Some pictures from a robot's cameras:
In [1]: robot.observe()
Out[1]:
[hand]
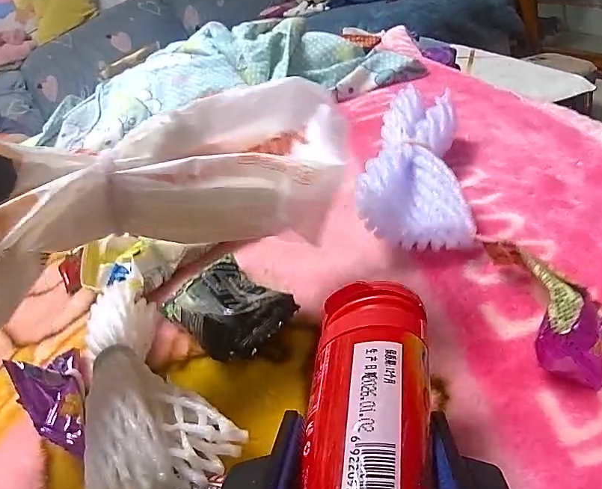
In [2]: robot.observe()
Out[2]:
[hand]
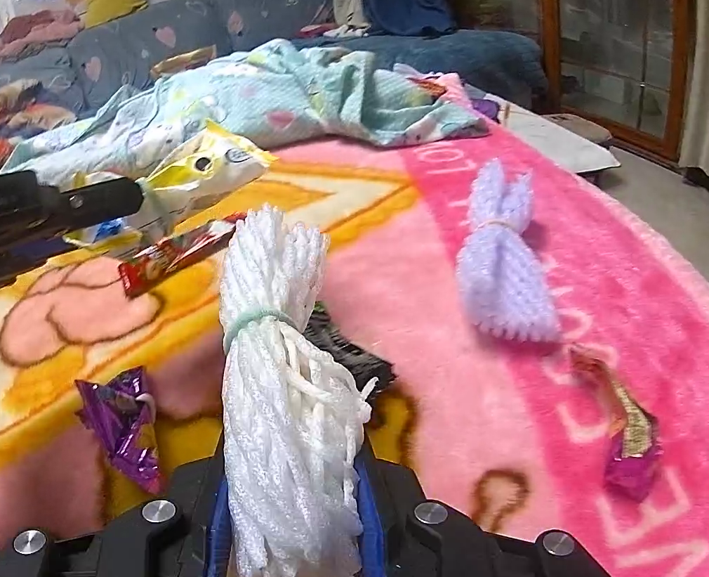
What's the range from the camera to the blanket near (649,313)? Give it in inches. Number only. 9.1
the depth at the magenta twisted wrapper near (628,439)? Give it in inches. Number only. 5.7
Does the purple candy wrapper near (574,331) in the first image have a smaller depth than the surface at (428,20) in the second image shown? Yes.
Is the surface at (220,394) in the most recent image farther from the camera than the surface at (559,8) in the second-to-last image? No.
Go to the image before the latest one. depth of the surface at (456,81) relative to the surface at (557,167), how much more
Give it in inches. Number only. 7.1
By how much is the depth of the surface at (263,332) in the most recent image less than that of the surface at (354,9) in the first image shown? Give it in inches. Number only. 69.4
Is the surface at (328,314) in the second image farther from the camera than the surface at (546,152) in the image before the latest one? No.
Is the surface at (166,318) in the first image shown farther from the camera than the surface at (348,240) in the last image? No.
